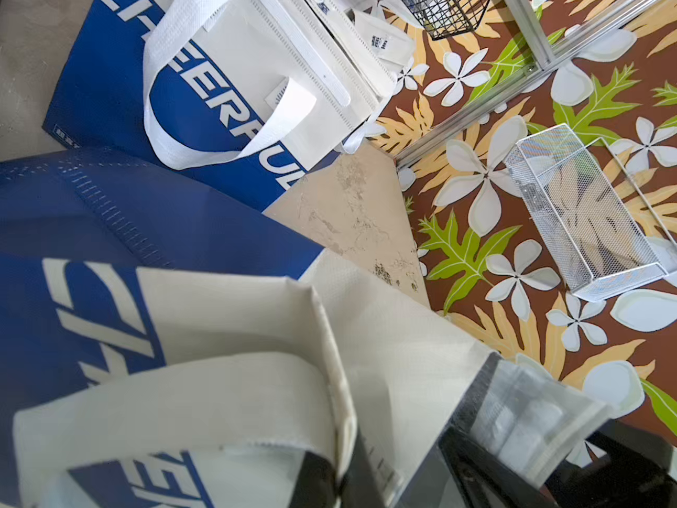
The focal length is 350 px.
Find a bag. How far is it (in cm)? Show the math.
Pixel: (229, 90)
Opposite edges: (89, 10), (382, 108)
Apparent span = √((382 - 89)² + (108 - 10)²) = 309 px
Physical span ≈ 22.9 cm
Depth = focal length · physical span / apparent span = 350 · 22.9 / 309 = 25.9 cm
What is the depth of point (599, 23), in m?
0.70
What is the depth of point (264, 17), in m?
0.25
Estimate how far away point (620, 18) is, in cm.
68.1
